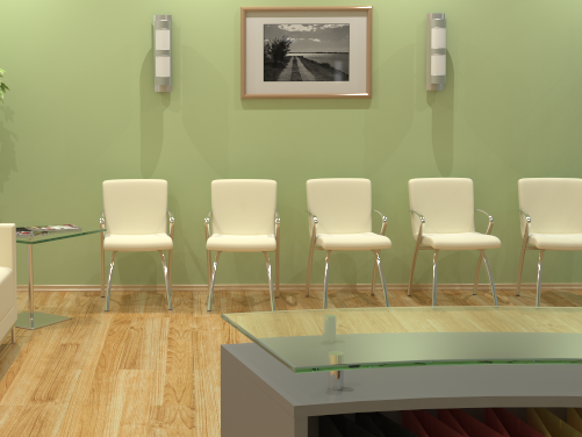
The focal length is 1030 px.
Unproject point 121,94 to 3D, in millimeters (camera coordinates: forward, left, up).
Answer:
(7743, 1291, 942)

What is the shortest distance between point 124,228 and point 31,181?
2.75ft

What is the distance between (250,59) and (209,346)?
2504 mm

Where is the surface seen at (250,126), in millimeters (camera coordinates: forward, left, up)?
(7868, 311, 706)

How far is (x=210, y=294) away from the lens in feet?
23.9

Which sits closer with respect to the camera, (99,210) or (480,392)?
(480,392)

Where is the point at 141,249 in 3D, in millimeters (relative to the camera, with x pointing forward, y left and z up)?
(7167, 1047, -217)

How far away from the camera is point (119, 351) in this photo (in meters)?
6.13

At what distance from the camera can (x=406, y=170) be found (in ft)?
26.3

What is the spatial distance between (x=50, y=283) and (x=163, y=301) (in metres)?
0.97

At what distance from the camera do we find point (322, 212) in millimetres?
7773

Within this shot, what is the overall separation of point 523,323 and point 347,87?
6.09 meters

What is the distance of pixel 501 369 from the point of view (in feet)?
6.07

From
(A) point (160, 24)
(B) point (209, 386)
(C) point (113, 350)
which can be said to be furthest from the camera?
(A) point (160, 24)

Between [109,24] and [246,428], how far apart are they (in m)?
6.25

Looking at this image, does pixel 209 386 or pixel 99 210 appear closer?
pixel 209 386

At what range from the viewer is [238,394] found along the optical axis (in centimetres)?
188

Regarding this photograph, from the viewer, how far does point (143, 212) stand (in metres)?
7.67

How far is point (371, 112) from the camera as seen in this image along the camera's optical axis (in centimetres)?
794

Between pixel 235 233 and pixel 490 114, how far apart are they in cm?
216

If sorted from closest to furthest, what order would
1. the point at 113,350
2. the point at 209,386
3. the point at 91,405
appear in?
the point at 91,405 → the point at 209,386 → the point at 113,350

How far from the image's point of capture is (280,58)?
783 centimetres
